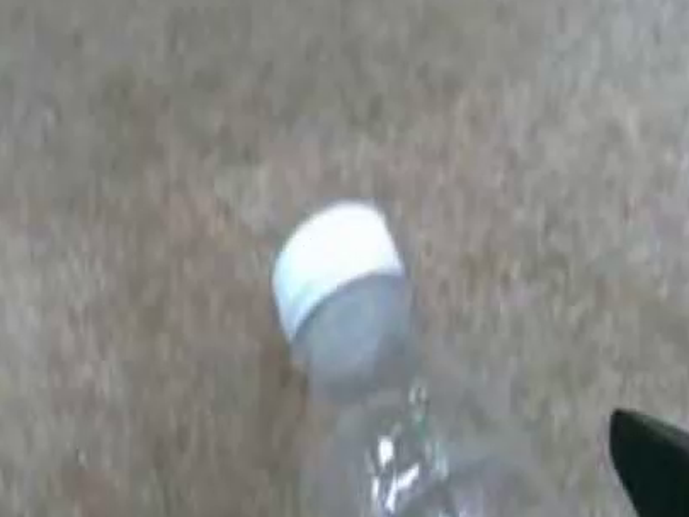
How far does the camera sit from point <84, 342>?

Approx. 222 mm

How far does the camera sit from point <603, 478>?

Approx. 228 mm

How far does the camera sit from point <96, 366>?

Approx. 219 mm

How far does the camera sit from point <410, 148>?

Approx. 267 mm

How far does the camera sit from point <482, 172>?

Approx. 267 mm

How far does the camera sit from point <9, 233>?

Approx. 233 mm

